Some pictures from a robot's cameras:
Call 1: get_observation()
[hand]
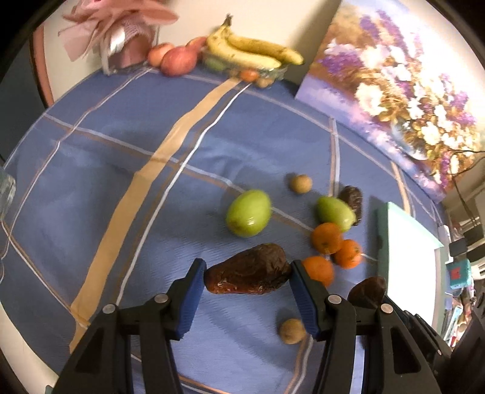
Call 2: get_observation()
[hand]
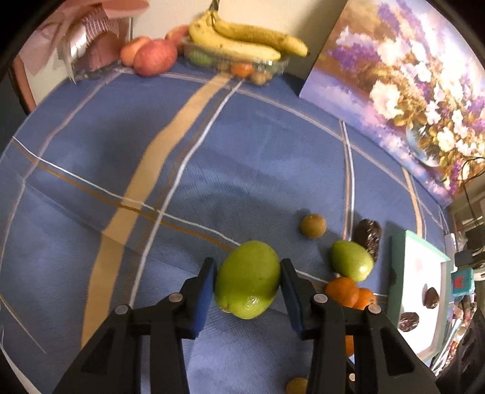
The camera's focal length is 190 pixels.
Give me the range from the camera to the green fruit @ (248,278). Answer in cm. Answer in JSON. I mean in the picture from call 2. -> {"answer_cm": 9.7}
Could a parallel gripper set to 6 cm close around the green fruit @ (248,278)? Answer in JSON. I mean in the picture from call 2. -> {"answer": true}
